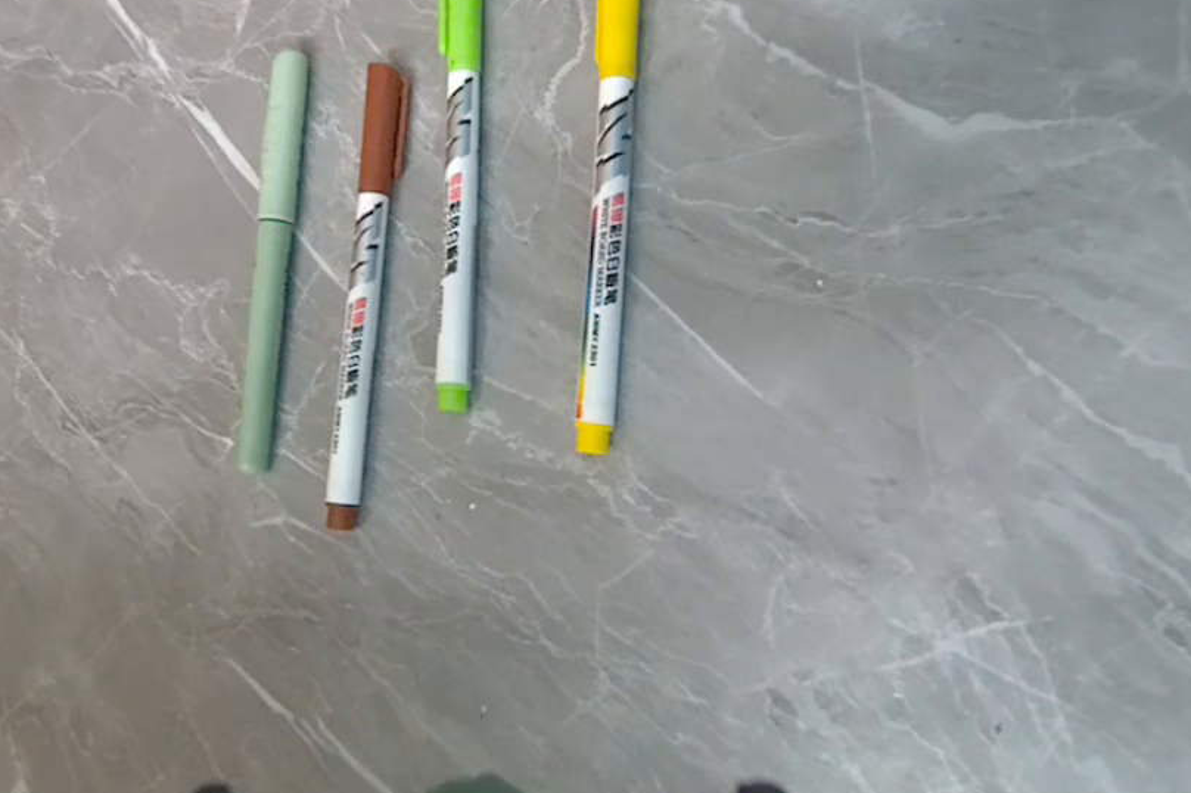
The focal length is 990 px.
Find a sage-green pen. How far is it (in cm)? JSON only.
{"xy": [285, 115], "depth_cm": 35.0}
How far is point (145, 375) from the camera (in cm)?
37.5
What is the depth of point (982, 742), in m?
0.219
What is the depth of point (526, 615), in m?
0.278
